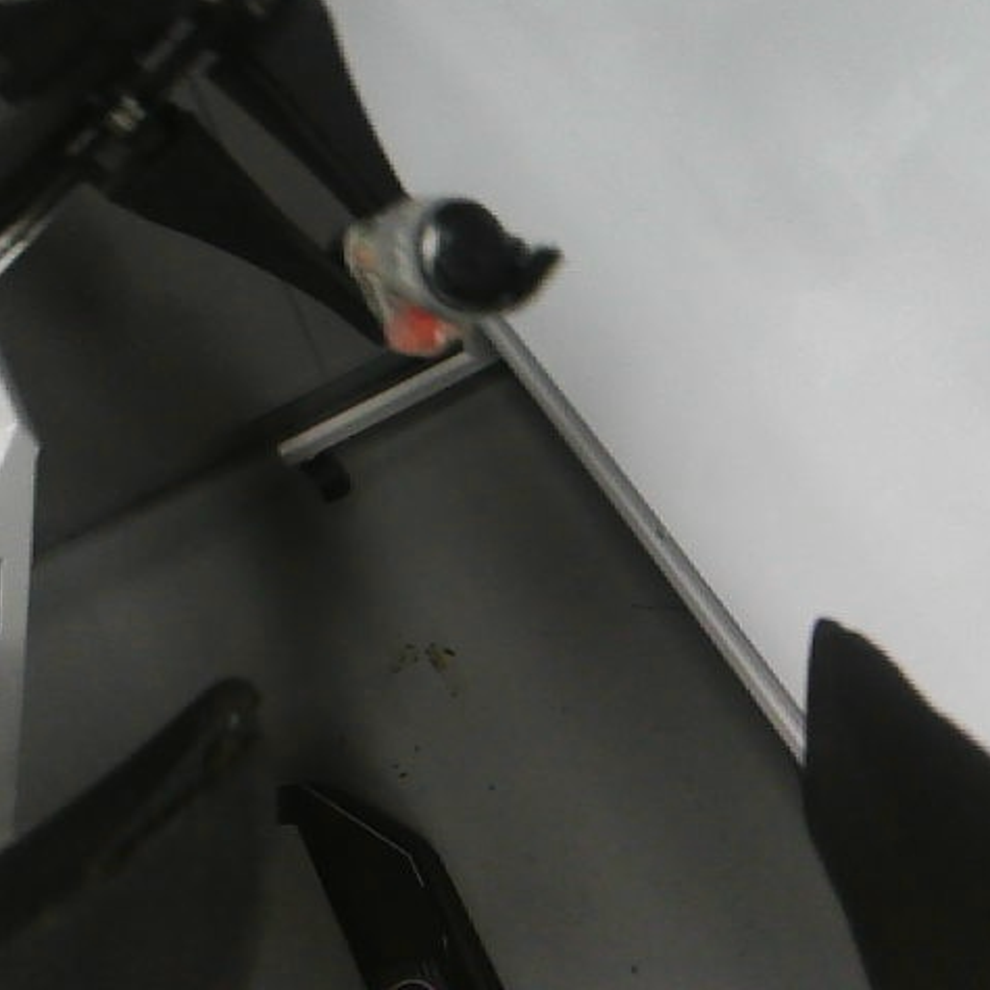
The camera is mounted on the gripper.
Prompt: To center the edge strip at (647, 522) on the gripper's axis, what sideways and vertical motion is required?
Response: right by 5.6 cm / down by 13.9 cm

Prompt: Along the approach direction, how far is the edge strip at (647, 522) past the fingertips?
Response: 38.1 cm

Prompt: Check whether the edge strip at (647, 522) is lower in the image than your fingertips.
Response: no

